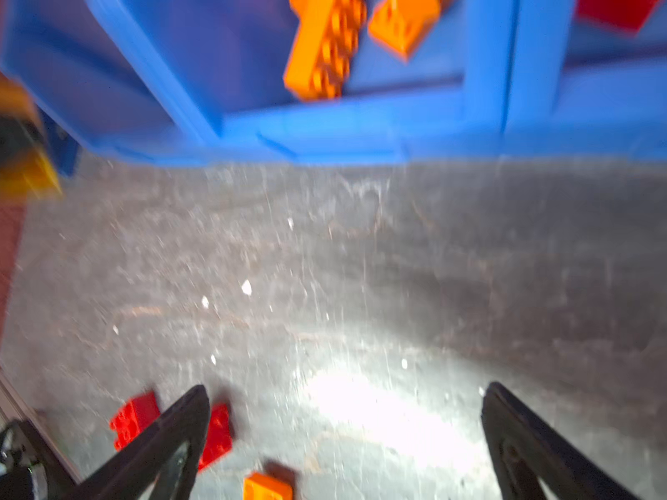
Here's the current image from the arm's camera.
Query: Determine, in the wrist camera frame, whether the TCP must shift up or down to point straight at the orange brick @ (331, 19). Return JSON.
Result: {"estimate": "up"}
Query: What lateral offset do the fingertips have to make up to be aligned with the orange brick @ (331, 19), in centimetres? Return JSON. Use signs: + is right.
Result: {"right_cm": -0.3}
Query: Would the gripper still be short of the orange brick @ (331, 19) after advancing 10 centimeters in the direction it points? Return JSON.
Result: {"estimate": true}
